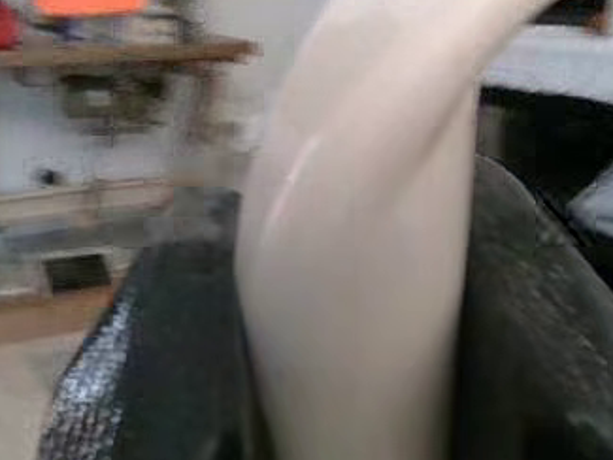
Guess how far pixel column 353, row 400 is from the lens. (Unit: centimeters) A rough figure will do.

7 centimeters

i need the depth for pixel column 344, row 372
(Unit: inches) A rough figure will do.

3 inches

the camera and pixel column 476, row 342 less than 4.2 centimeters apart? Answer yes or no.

no

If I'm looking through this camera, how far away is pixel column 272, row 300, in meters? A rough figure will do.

0.07 meters

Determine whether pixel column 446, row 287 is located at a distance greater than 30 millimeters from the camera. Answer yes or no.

yes

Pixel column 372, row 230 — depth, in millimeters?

63 millimeters

